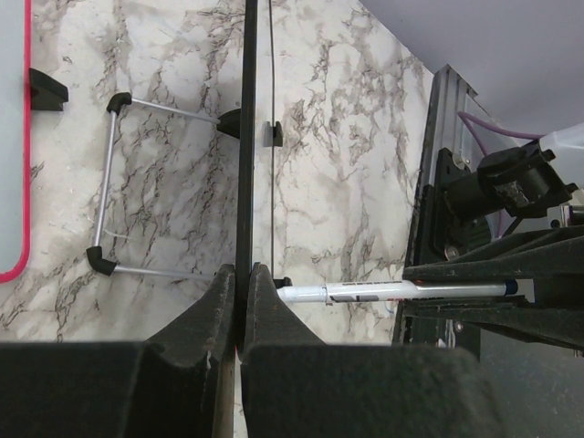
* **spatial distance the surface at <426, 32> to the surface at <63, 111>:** 632 mm
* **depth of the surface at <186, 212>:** 342 mm
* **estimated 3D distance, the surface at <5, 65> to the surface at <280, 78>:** 295 mm
